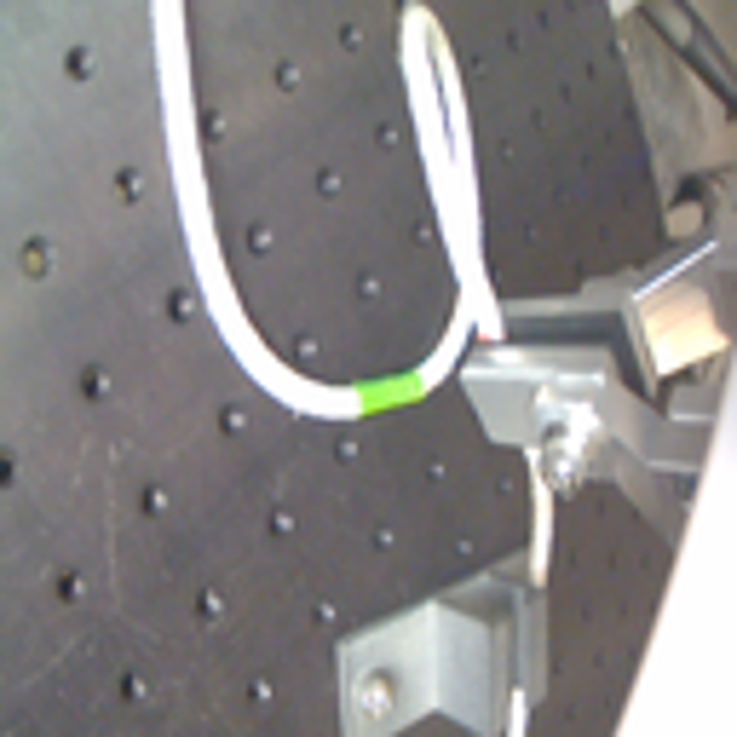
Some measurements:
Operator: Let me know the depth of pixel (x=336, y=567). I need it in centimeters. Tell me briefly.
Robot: Looking through the camera, pixel (x=336, y=567) is about 17 cm away.
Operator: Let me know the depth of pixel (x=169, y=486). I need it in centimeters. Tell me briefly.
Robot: Looking through the camera, pixel (x=169, y=486) is about 14 cm away.
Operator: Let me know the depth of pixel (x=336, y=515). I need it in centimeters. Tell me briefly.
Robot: Looking through the camera, pixel (x=336, y=515) is about 17 cm away.
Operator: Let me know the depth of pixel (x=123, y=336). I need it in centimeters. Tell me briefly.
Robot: Looking through the camera, pixel (x=123, y=336) is about 13 cm away.
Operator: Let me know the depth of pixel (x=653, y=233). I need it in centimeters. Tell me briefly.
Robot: Looking through the camera, pixel (x=653, y=233) is about 28 cm away.
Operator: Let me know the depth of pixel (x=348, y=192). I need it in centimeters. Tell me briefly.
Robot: Looking through the camera, pixel (x=348, y=192) is about 17 cm away.
